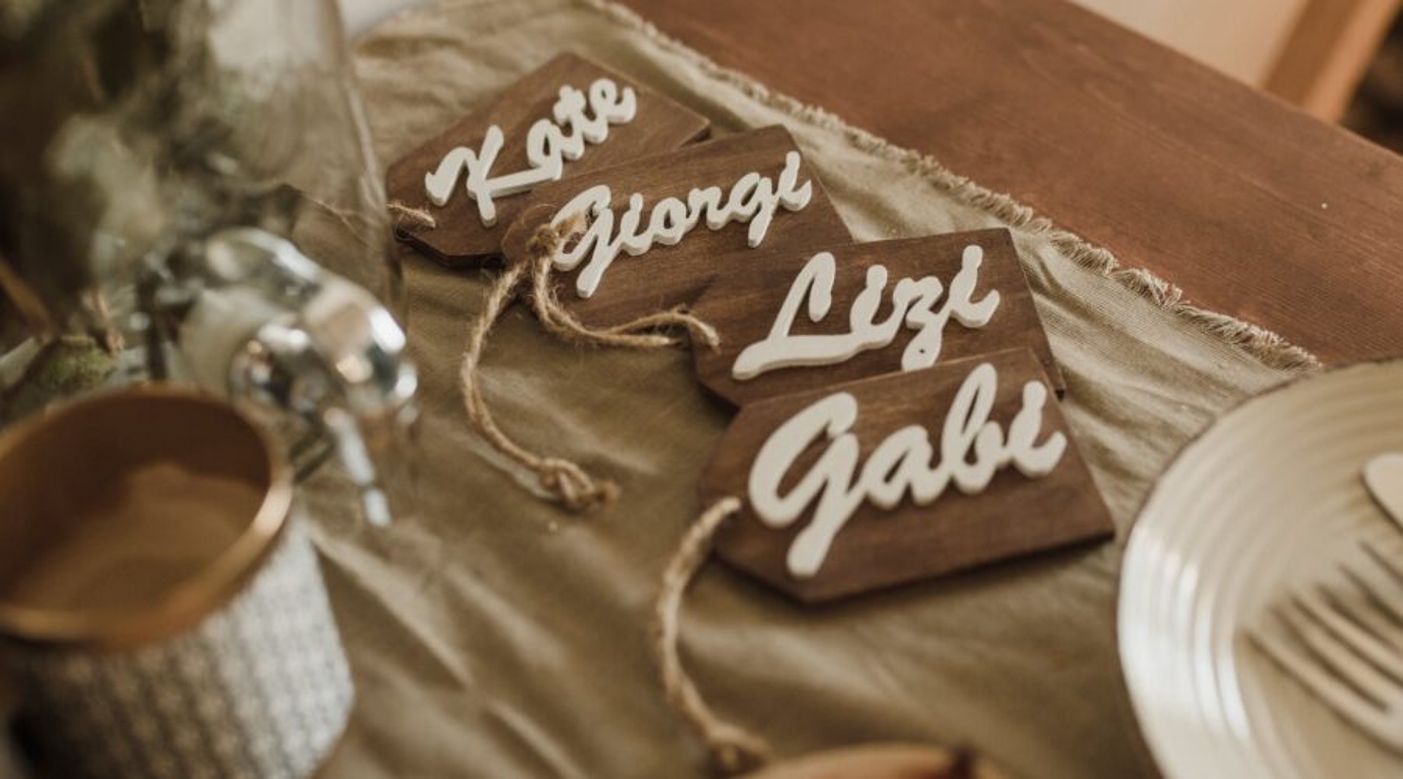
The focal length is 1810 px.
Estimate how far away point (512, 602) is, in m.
0.434
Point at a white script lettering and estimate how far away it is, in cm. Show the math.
Position in the image: (892, 463)
Opposite edges: (752, 500), (1042, 419)
Apparent size = sqrt((1042 - 752)**2 + (500 - 419)**2) = 301 px
Physical size ~ 7.4 cm
Distance from the camera = focal length * physical size / apparent size = 1810 * 7.4 / 301 = 44.5 cm
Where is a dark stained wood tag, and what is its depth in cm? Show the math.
Position in the image: (901, 477)
Opposite edges: (705, 502), (1079, 455)
Apparent size = sqrt((1079 - 705)**2 + (502 - 455)**2) = 377 px
Physical size ~ 9.2 cm
Distance from the camera = focal length * physical size / apparent size = 1810 * 9.2 / 377 = 44.2 cm
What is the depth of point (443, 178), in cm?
52.6
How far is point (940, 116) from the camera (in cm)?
57.1
